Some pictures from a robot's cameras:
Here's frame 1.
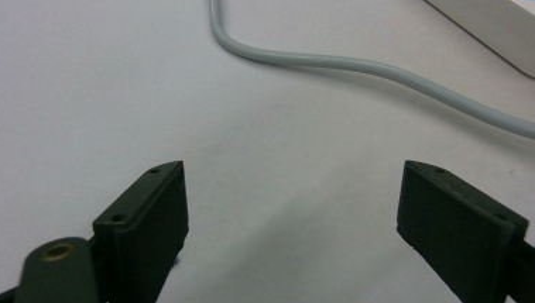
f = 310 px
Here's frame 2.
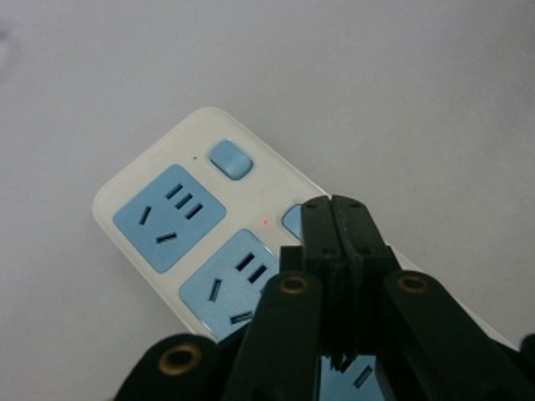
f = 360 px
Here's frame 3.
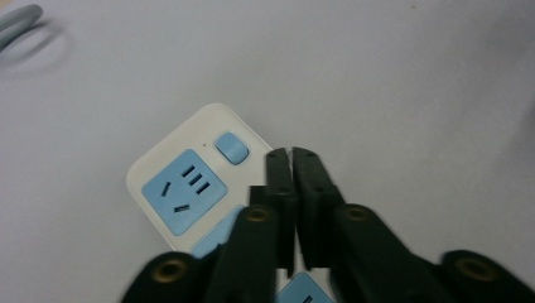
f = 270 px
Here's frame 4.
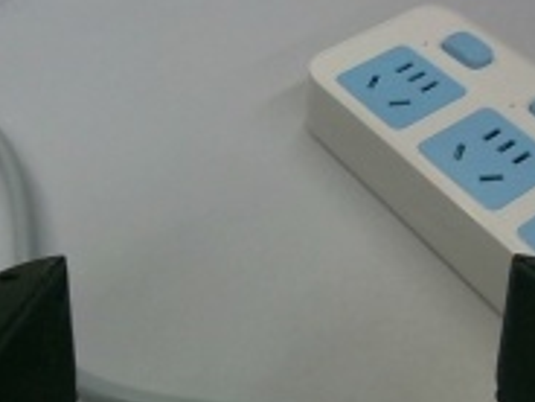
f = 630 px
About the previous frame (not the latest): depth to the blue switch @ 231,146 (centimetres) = 14.7
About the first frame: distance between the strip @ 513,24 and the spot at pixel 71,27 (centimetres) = 27.7
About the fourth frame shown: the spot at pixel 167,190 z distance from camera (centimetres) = 23.9
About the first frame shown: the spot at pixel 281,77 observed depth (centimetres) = 18.3
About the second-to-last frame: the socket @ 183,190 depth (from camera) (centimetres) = 14.1
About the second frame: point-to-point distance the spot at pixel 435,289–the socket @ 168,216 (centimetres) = 10.7
